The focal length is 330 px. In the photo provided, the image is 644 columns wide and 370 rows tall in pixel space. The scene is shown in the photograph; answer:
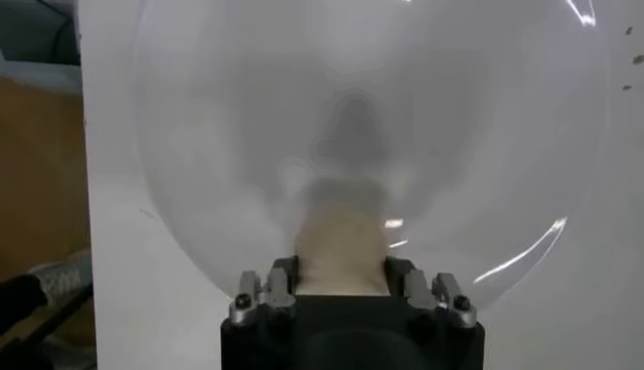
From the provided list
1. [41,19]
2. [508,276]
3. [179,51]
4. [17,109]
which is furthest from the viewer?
[17,109]

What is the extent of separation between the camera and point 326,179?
24.5cm

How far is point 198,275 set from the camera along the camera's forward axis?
254 millimetres

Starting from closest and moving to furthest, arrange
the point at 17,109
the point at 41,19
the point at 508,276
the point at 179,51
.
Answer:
1. the point at 179,51
2. the point at 508,276
3. the point at 41,19
4. the point at 17,109

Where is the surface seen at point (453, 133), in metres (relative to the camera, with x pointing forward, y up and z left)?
(0.240, 0.039, -0.093)

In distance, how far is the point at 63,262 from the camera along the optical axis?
96.0cm

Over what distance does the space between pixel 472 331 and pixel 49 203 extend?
1.223 m

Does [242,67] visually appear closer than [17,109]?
Yes

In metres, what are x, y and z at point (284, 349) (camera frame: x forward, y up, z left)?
(0.126, -0.063, 0.016)

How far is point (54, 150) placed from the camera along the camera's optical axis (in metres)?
0.957

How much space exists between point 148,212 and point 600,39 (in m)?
0.351

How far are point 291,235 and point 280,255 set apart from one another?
18 millimetres

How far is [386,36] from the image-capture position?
0.229 meters

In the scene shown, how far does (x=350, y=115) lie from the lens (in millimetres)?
238

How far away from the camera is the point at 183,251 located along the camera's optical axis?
251mm

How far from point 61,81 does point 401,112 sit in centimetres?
83.5

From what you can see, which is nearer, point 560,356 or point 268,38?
point 268,38

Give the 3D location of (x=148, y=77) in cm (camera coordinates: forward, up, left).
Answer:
(21.8, 7.2, 11.8)

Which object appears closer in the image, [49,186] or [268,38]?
[268,38]

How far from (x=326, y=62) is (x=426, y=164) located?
0.103 meters

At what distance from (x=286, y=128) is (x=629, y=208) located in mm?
267

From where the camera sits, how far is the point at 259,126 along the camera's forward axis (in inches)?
9.34

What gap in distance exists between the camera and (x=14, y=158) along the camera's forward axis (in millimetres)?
959
